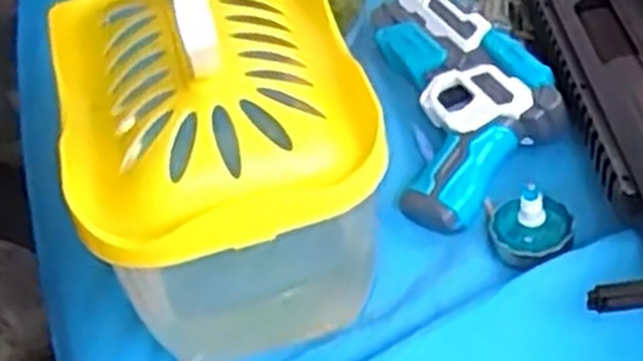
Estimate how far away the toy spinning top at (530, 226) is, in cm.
44.4
